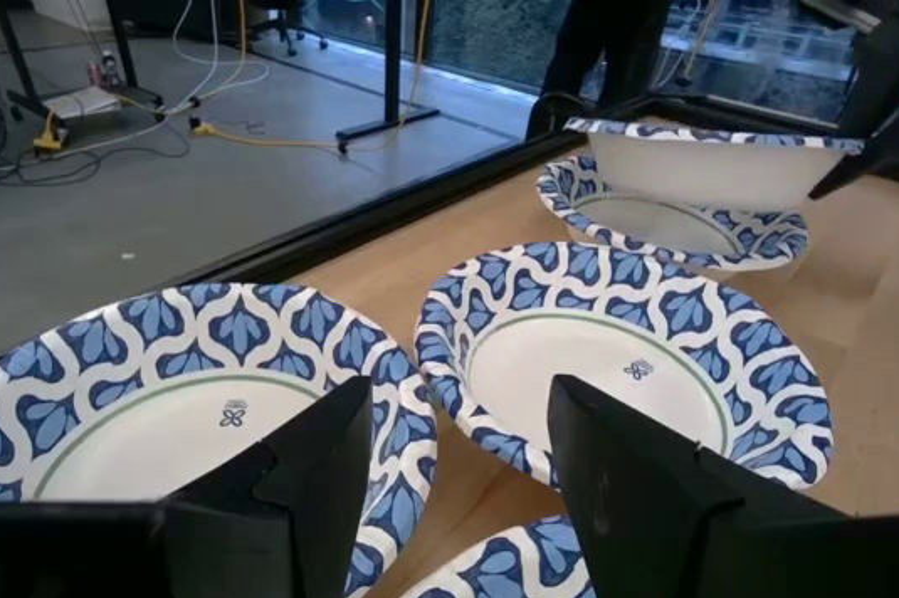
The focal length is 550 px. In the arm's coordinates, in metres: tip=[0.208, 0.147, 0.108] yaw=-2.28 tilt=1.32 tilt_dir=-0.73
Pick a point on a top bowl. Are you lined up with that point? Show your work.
Top bowl: at (736, 170)
Spot straight below the gripper: below the image
Offset right in the image ≈ 0.174 m
Offset up in the image ≈ 0.215 m
Image right, in the arm's axes = (cos(yaw), sin(yaw)) = (cos(-2.28), sin(-2.28)) = (-0.651, -0.759)
Image up, in the arm's axes = (-sin(yaw), cos(yaw)) = (0.759, -0.651)
Move = offset right × image right + offset up × image up = 0.174 × (-0.651, -0.759) + 0.215 × (0.759, -0.651) = (0.050, -0.272) m
Goal = tip + move = (0.208, 0.147) + (0.050, -0.272) = (0.258, -0.125) m
Length of the move = √(0.050² + (-0.272)²) = 0.277 m
Lined up (within 0.02 m)? 0.277 ≥ 0.02, so no
